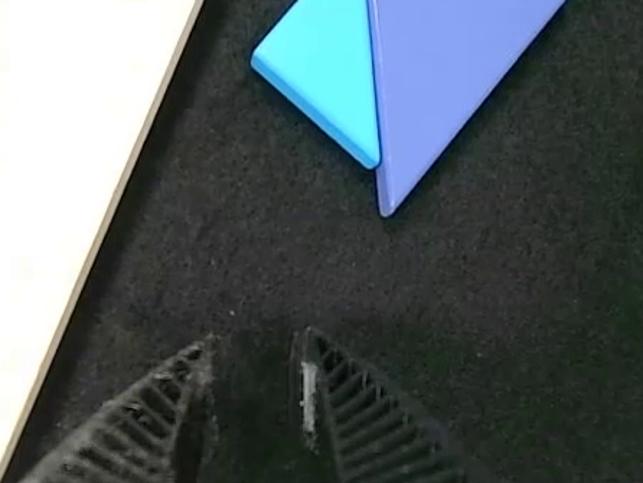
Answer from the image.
What is the depth value of the point at (500, 392) (inches)? Say it as you would aloud.
Six inches
In this photo, does the point at (231, 28) lie less than 7 inches from the point the shot was taken from? Write 1 for yes and 0 for no.
1
Determine the distance from the point at (270, 446) to the point at (54, 98). Use inches. Say it as you would aloud.
Three inches
I'd like to know the distance between the point at (500, 392) and the point at (71, 277). Use inches. Say it as you would aloud.
Four inches
Checking: how far is the point at (15, 284) from my camera right now (inches)? Say it as you would aloud.
Five inches
So how far away from us is the point at (54, 98) in this picture (inches)? Say it as you would aloud.
Five inches
Estimate the distance between the camera and the point at (71, 277). Use inches. Say it as you would aloud.
Five inches
